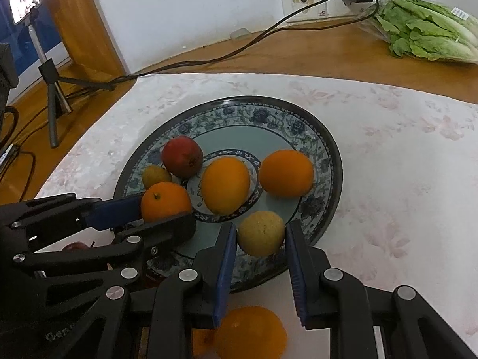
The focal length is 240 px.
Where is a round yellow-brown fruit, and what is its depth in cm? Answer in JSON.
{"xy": [262, 229], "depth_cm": 11.2}
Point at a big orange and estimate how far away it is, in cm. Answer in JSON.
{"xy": [166, 199], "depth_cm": 14.3}
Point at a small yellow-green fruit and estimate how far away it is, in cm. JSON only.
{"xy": [155, 174], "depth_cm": 16.7}
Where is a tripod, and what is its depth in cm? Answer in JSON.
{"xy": [58, 104], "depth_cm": 33.9}
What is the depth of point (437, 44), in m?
0.25
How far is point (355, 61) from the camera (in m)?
0.29
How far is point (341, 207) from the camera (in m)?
0.15
